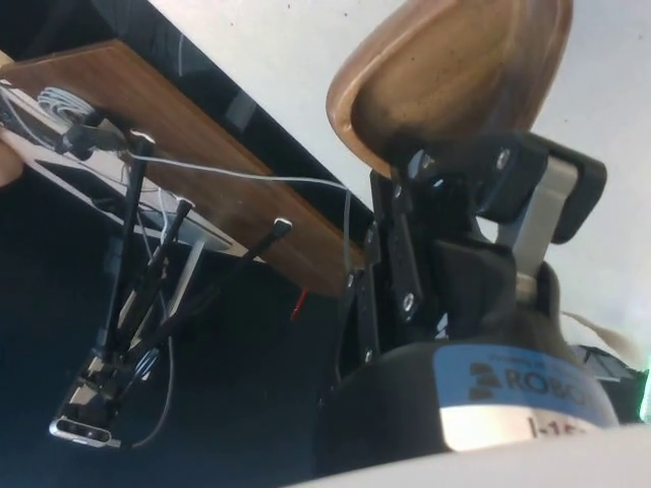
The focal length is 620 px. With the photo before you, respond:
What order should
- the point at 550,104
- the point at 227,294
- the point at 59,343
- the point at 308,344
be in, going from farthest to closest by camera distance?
the point at 59,343
the point at 227,294
the point at 308,344
the point at 550,104

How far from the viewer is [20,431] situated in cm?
200.7

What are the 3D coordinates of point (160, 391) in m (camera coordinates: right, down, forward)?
(-0.431, 0.353, 1.601)

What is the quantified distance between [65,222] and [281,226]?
1.388 metres

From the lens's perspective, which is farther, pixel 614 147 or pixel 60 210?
pixel 60 210

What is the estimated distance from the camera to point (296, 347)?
143.5 cm

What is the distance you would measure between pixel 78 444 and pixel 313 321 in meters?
0.861

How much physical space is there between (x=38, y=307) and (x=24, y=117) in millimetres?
1182

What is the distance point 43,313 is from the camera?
6.913ft

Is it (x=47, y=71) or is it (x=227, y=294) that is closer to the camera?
(x=47, y=71)

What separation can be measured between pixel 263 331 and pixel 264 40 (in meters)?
1.082

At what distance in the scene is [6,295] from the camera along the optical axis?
2142 millimetres

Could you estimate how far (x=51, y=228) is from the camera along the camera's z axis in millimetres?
2165

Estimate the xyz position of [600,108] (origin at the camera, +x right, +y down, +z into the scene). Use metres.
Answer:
(0.173, -0.093, 0.396)

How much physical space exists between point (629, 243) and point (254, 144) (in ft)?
1.542

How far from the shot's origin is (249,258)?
1.030 meters

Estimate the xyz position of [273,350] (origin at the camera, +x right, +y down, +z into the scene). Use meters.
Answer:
(-0.130, 0.227, 1.469)

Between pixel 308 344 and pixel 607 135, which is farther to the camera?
pixel 308 344

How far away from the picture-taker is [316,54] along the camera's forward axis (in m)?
0.475

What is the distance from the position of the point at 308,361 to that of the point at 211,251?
1.278 ft

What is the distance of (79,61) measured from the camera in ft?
2.582

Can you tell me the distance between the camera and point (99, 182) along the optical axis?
141.6cm

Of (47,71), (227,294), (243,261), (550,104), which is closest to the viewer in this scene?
(550,104)
